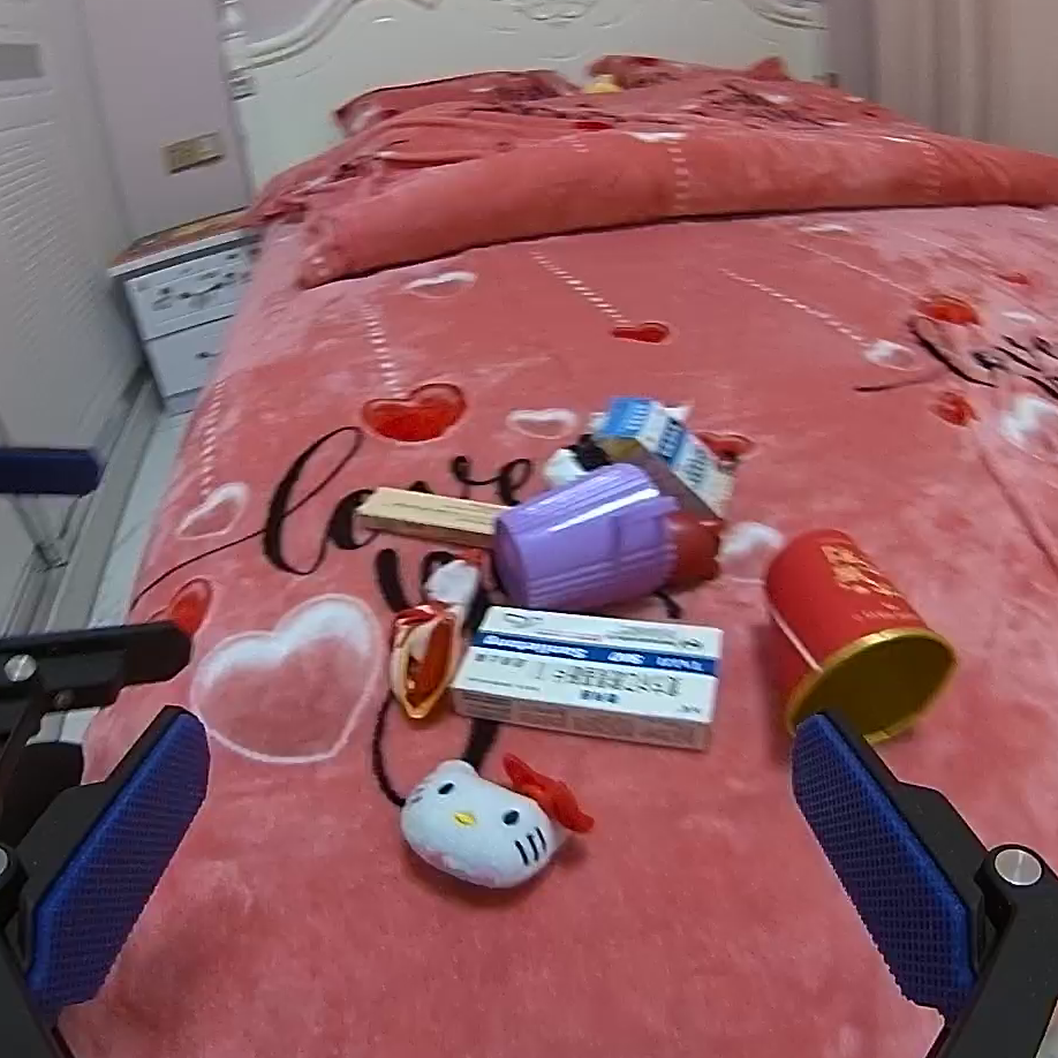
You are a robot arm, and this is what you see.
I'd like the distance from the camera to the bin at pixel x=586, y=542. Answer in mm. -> Approximately 331 millimeters.
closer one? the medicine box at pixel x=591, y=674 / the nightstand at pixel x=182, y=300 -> The medicine box.
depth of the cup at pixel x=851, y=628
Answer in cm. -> Approximately 23.8 centimeters.
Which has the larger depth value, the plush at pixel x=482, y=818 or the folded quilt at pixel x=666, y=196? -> The folded quilt.
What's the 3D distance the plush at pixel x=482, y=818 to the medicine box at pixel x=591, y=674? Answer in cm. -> Approximately 8.8 centimeters.
